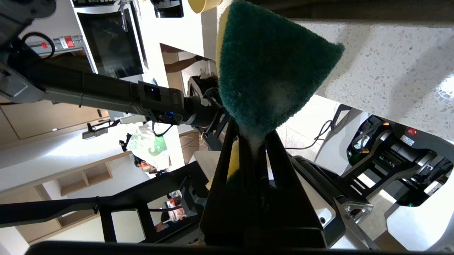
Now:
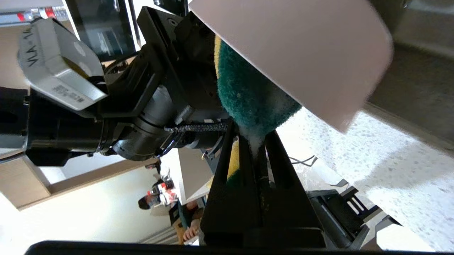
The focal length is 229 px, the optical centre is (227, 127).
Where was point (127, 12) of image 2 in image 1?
[137, 49]
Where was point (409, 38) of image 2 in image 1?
out of view
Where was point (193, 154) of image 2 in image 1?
hidden
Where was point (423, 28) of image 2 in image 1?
out of view
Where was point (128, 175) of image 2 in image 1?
hidden
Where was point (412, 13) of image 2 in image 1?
out of view
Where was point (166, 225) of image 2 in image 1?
out of view
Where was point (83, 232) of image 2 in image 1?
out of view
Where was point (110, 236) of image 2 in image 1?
out of view
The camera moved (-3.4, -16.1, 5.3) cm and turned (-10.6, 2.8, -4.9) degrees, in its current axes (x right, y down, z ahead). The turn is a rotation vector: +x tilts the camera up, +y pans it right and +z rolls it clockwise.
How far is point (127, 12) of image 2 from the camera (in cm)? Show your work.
Match in image 1: (137, 49)
Lens distortion: small
Corrected for the turn = (137, 49) rotated by (10.6, -2.8, 4.9) degrees = (125, -14)
Parallax in y = -14 − 12 = -26 px
Pixels from centre = -14 − 127 = -141 px
Depth = (focal length × move down − pixels from centre × move ahead) / parallax = (229 × (-16.1) − (-141) × 5.3) / (-26) = (-3686.9 − (-747.3)) / (-26) = -2939.6 / (-26) = 113.1 cm
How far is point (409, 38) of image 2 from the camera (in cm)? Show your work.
Match in image 1: out of view, so can't triangulate
Estimated depth ≈ 35.5 cm
